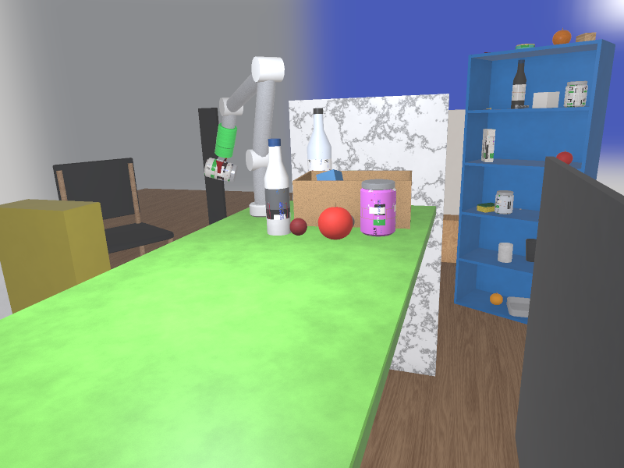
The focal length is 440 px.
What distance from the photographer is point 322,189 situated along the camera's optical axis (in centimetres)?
111.6

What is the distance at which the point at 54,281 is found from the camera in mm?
1755

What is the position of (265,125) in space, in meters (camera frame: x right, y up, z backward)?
(-0.125, 0.292, -1.181)

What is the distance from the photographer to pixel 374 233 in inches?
40.50

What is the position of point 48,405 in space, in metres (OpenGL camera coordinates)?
(-0.276, -0.180, -0.458)

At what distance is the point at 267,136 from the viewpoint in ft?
3.94

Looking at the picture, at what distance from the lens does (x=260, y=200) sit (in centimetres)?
127.0

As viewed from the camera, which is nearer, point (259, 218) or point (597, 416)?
point (597, 416)

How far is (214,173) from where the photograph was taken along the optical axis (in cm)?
159.7

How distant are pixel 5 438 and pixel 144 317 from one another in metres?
0.25

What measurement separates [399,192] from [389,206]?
0.262 ft

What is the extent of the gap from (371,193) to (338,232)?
12.0 cm

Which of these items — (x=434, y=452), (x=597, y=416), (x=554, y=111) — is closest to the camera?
(x=597, y=416)

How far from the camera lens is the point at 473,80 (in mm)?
2187

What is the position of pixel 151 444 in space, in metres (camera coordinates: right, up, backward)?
(-0.146, -0.192, -0.399)

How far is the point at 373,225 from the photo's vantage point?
1024mm

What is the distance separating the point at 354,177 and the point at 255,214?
310 mm

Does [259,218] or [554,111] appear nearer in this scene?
[259,218]

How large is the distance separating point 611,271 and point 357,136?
1131 millimetres

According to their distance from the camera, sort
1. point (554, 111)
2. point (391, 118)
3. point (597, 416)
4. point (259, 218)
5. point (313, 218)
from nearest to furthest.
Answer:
point (597, 416) → point (313, 218) → point (259, 218) → point (391, 118) → point (554, 111)

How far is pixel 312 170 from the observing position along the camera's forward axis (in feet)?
4.41

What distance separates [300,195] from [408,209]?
10.86 inches

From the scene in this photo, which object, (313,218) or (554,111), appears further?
(554,111)
